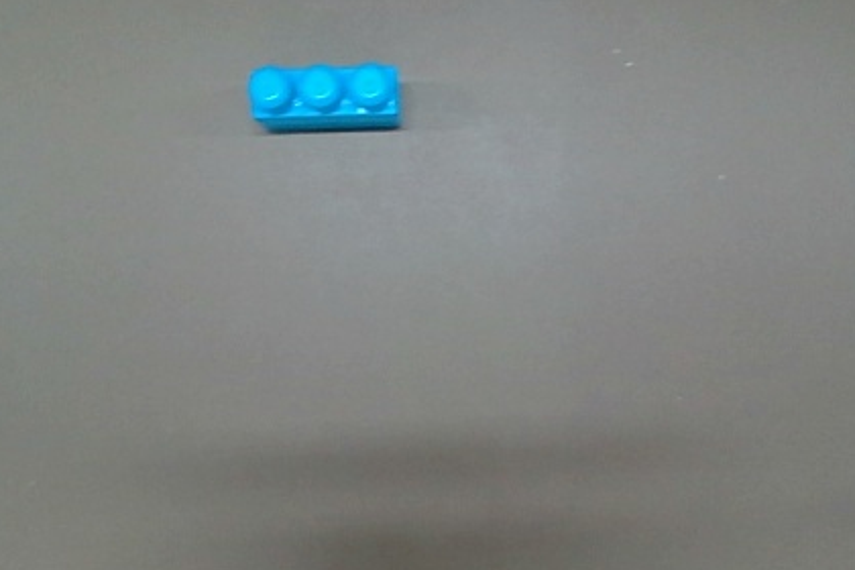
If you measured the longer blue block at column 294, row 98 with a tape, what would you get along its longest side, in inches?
3.6 inches
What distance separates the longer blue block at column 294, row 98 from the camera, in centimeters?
50.2 centimeters
